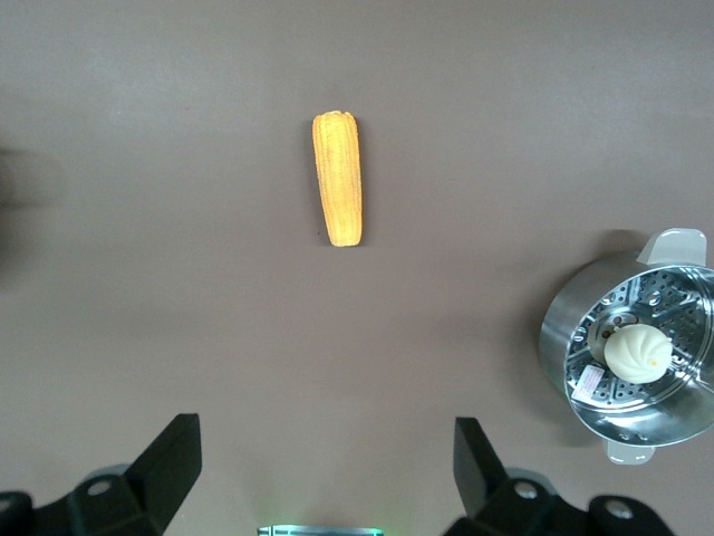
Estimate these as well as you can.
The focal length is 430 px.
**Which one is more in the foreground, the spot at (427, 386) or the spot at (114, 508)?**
spot at (114, 508)

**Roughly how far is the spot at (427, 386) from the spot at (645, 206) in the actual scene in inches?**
14.5

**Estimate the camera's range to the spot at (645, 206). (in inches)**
21.3

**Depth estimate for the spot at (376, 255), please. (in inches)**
21.9

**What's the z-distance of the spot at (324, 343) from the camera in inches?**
23.1

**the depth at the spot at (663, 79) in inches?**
19.8

